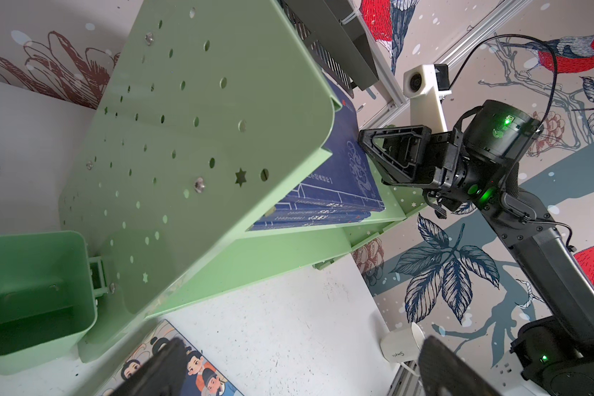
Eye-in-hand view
To get the small green cup located at (34,294) more centred, should the arm rotate the camera a bit left?
(a) yes (b) no
a
From the camera's viewpoint, should the small green cup located at (34,294) be moved right or left to close the sideways gap to the larger cartoon book located at (212,387)?
(a) right (b) left
a
Does a band rising from the image's bottom edge touch the larger cartoon book located at (212,387) before it touches the small green cup located at (34,294)?
(a) no (b) yes
b
